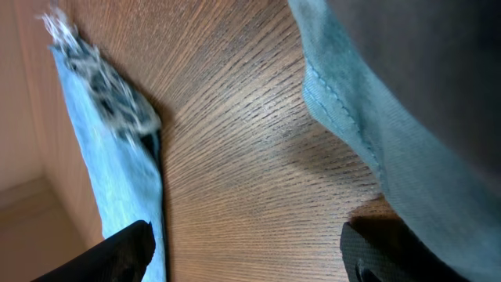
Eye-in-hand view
Determine the left-right offset of the grey garment at (439, 196) from the fingertips. Right: 2.0 in
What is the vertical displacement of the grey garment at (439, 196) from the gripper axis in the gripper's own frame? Up: 1.2 in
